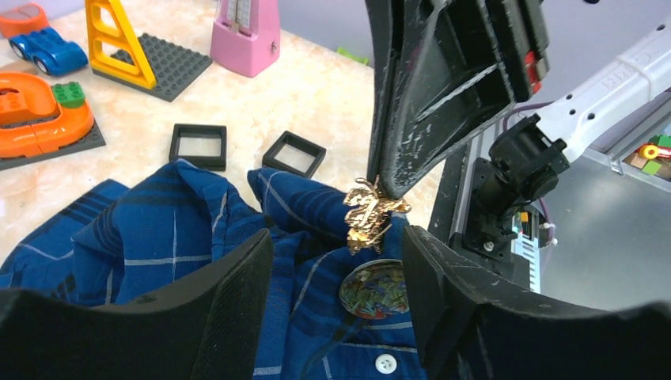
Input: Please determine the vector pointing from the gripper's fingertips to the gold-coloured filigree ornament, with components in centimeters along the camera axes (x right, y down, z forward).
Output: (1.1, -0.7, 0.2)
